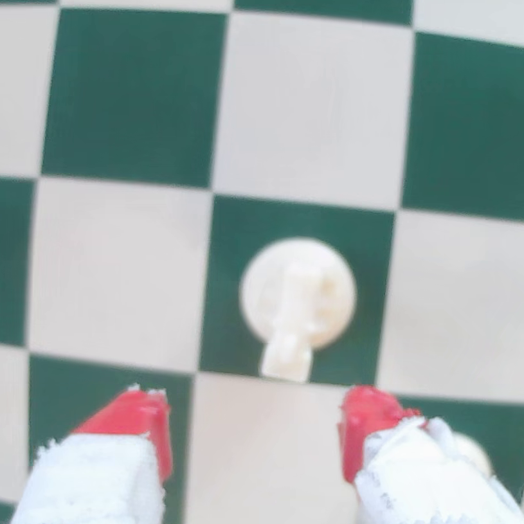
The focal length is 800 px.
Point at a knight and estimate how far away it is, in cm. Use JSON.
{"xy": [297, 301], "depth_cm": 14.0}
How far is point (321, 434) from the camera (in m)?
0.164
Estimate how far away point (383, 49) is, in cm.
15.6
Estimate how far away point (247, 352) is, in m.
0.163
